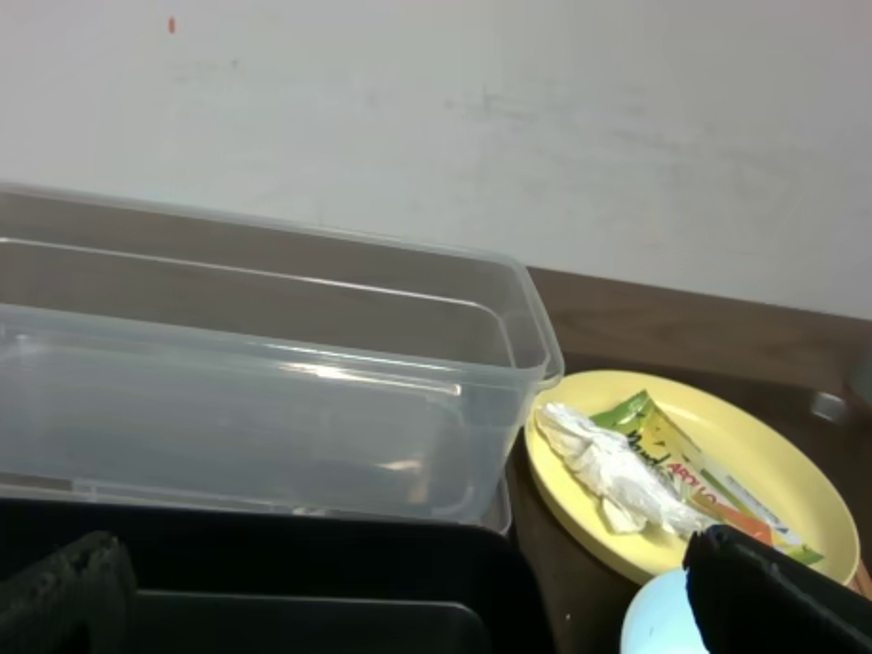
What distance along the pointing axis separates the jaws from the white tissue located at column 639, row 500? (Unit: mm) 180 millimetres.
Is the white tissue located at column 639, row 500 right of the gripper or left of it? Right.
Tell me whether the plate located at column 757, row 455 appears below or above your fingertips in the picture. Above.
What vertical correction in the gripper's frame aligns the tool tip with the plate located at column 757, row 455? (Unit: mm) 164 millimetres down.
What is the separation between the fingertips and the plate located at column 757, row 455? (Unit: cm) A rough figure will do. 37 centimetres.
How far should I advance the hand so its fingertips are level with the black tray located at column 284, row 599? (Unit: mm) 118 millimetres.
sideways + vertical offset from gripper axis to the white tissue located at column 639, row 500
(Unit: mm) 121 millimetres right / 141 millimetres down.
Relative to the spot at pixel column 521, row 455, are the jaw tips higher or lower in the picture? Lower.
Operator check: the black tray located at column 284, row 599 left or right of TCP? Left.
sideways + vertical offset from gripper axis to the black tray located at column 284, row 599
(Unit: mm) 52 millimetres left / 143 millimetres down.
